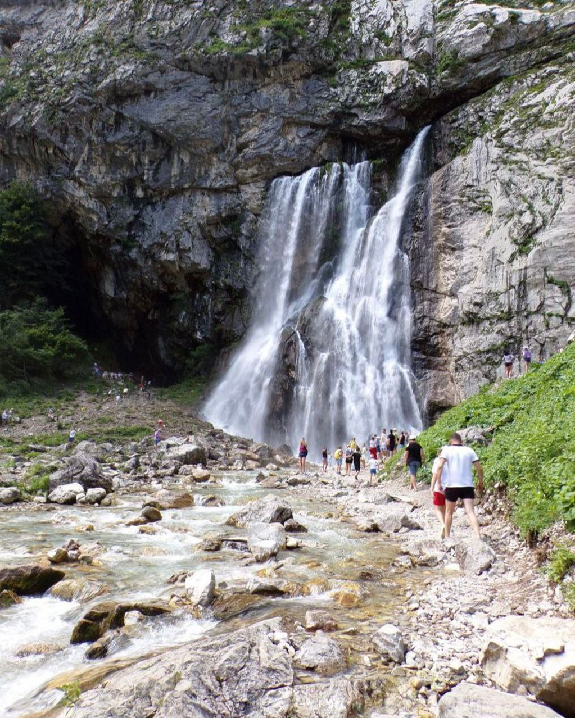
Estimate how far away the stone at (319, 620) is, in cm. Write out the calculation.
Edge pixels: (304, 624), (337, 624)
True span ~ 32.2 cm
Apparent span = 337 - 304 = 33 px
Focal length ~ 520 px
Distance from the camera = focal length * true span / apparent span = 520 * 32.2 / 33 = 507.4 cm
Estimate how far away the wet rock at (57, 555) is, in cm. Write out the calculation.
Edge pixels: (47, 555), (68, 555)
True span ~ 33.3 cm
Apparent span = 68 - 47 = 21 px
Distance from the camera = focal length * true span / apparent span = 520 * 33.3 / 21 = 824.6 cm
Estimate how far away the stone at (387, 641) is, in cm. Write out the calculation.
Edge pixels: (391, 624), (391, 660)
True span ~ 31.7 cm
Apparent span = 660 - 624 = 36 px
Distance from the camera = focal length * true span / apparent span = 520 * 31.7 / 36 = 457.9 cm
